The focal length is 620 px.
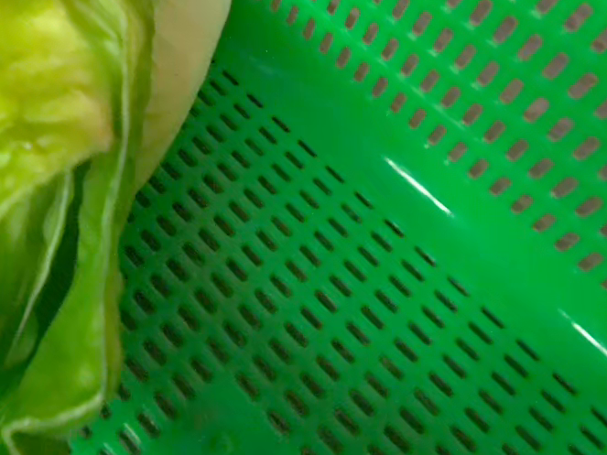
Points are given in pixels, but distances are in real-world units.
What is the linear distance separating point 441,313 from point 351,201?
39mm

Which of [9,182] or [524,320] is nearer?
[9,182]

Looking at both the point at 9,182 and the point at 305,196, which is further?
the point at 305,196

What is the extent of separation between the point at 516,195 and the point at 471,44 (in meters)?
0.042

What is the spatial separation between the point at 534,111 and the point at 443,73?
0.079 feet

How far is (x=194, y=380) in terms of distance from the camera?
170 mm

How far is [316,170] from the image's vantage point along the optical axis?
203 mm

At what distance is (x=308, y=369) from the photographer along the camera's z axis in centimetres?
17.9

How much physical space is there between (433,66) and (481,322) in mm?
70

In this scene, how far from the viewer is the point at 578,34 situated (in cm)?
16.2

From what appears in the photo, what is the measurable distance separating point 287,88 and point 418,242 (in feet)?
0.202

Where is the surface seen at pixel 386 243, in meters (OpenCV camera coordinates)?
(0.023, 0.004, 0.200)

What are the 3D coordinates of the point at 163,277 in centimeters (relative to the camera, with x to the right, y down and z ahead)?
(-4.1, 1.4, 17.7)

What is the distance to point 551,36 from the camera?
16.5 centimetres

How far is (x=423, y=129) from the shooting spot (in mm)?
197

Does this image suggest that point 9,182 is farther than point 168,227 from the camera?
No

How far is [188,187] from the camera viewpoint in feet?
0.622

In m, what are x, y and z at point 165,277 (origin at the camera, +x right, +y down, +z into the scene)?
(-0.041, 0.014, 0.178)

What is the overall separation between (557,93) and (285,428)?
0.105 m

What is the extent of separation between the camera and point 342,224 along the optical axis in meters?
0.198

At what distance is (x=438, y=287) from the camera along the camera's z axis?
0.652 feet
